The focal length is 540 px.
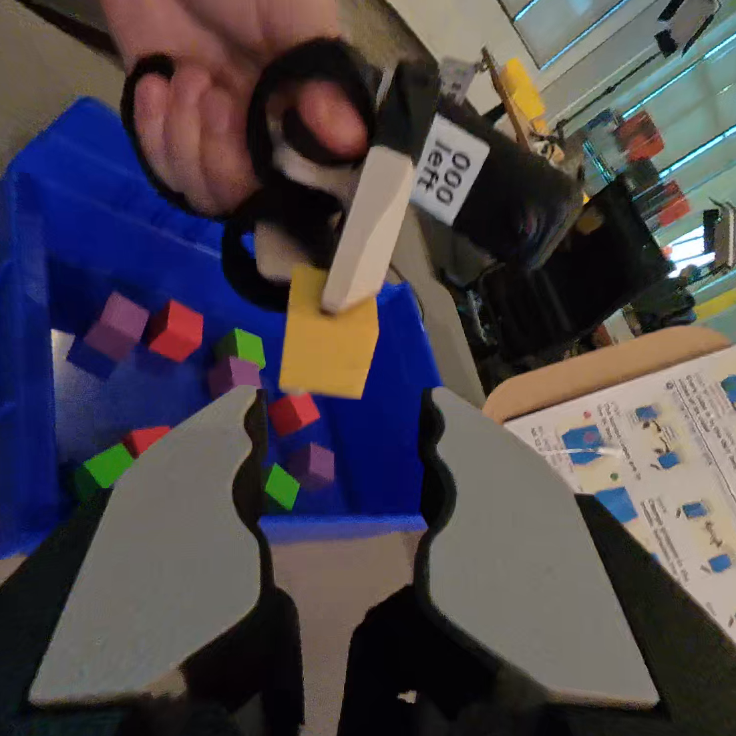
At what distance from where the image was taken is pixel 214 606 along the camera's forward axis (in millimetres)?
68

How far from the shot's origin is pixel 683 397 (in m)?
0.478

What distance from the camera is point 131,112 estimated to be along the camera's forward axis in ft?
0.700

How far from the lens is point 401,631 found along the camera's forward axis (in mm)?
511

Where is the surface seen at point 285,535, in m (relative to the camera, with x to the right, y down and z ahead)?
(-0.048, 0.100, 0.299)

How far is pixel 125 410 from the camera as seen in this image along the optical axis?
31.8 centimetres

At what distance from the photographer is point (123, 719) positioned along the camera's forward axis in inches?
2.16

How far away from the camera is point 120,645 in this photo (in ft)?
0.204

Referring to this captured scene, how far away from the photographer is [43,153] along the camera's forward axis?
285 mm

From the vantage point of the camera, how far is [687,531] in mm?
439
